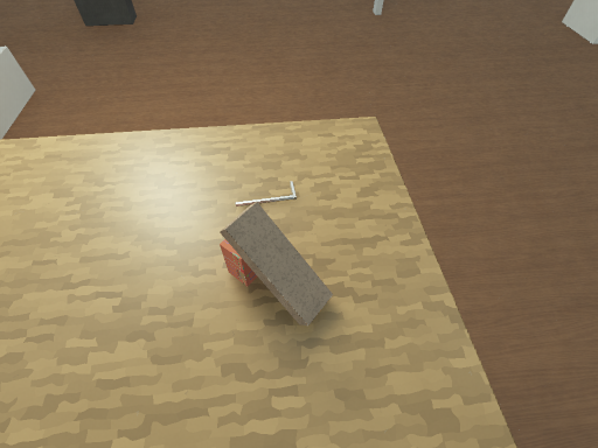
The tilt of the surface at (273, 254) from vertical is 52 deg.
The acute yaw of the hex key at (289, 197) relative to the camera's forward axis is 79 deg.
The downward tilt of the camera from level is 52 deg.
